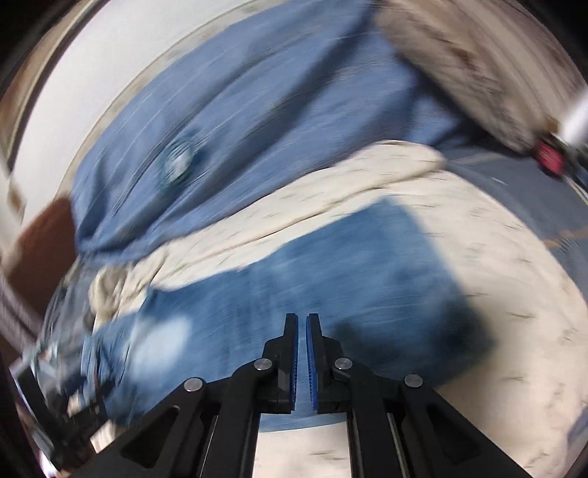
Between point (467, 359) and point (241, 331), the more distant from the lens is point (241, 331).
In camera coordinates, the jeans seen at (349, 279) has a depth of 18.0 centimetres.
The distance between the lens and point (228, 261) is 32.7 centimetres.
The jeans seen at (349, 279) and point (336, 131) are 29.0 centimetres apart.
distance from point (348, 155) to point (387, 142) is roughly 7.2 centimetres
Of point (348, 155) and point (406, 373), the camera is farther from point (348, 155).
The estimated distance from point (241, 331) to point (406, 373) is 14.6 centimetres.
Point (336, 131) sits 34.3 centimetres from the camera.
